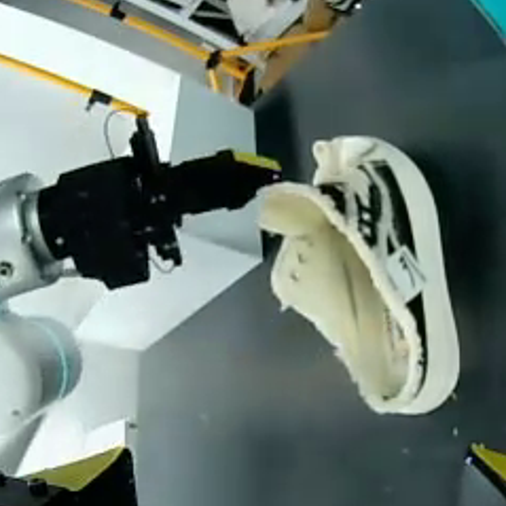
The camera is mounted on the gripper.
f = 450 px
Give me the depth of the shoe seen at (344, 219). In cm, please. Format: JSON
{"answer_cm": 30.7}
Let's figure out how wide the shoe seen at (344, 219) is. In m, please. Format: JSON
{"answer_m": 0.132}
